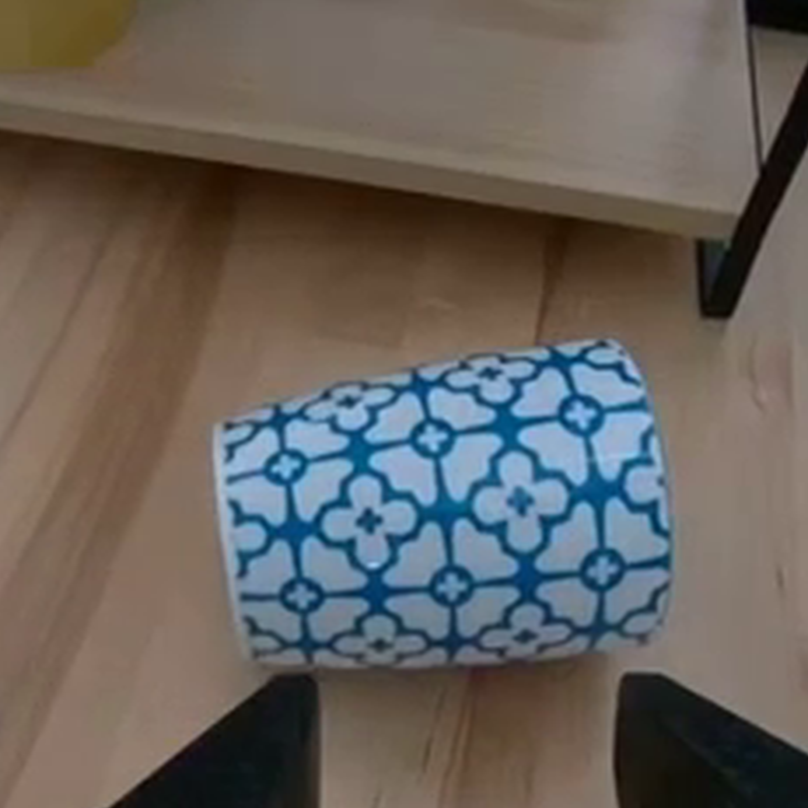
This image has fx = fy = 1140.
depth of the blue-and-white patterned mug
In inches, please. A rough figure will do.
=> about 10 inches
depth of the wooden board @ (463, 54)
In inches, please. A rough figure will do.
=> about 17 inches
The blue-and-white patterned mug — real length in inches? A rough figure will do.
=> about 4 inches
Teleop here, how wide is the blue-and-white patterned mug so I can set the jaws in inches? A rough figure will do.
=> about 3 inches
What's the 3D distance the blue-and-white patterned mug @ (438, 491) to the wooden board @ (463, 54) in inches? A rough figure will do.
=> about 10 inches
